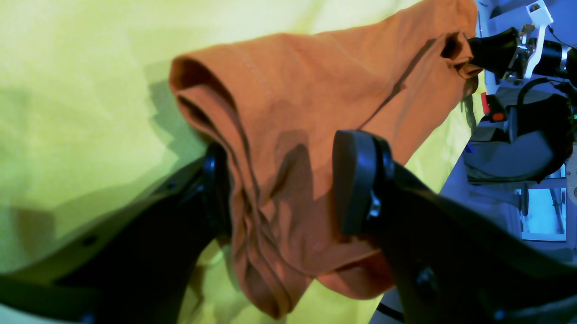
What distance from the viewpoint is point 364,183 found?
0.09m
